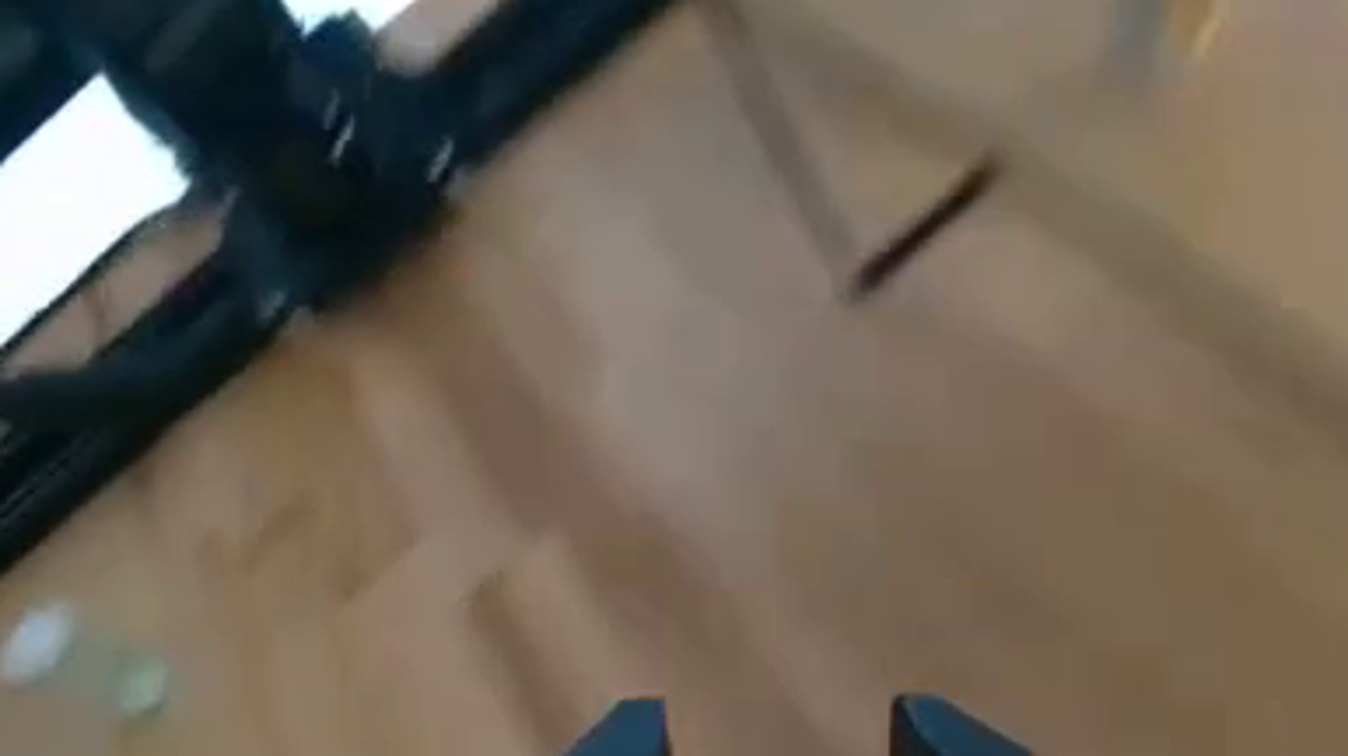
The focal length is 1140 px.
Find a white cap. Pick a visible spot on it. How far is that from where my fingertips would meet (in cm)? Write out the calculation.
Where the fingertips would meet: pixel (799, 744), depth ~ 10.9 cm
White cap: pixel (40, 645), depth ~ 44.2 cm
Forward = object depth - fingertip depth = 44.2 - 10.9 = 33.3 cm
Right of the fingertips ~ -26.5 cm
Down from the fingertips ~ 1.9 cm
Straight-line distance = sqrt(forward**2 + right**2 + down**2) = sqrt(33.3**2 + (-26.5)**2 + 1.9**2) = 42.6 cm
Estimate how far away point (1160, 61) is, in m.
0.217
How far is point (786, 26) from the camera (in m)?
0.283
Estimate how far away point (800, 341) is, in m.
0.425
